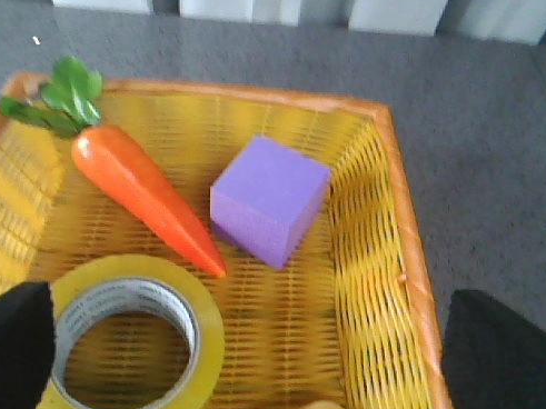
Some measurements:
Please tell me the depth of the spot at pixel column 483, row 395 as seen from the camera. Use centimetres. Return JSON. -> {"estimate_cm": 10.2}
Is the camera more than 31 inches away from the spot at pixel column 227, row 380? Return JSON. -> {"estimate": false}
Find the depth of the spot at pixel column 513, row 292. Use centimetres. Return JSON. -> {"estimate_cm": 42.3}
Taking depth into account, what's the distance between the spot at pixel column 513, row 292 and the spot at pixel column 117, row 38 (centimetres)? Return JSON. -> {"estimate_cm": 42.0}
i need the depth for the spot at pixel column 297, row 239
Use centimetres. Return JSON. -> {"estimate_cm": 38.6}
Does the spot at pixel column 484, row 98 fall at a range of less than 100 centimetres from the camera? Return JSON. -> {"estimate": true}
